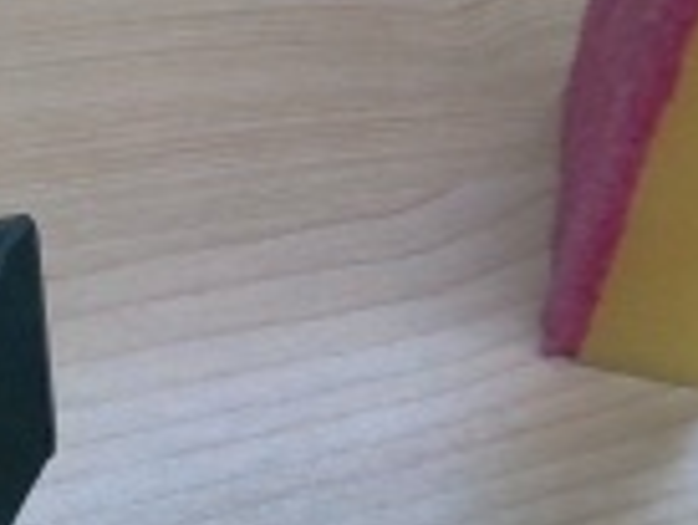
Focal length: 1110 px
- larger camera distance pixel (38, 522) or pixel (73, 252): pixel (73, 252)
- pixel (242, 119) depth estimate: 21 cm
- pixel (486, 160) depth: 21 cm
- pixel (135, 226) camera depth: 20 cm
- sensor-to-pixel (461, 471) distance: 17 cm
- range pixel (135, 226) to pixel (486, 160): 7 cm
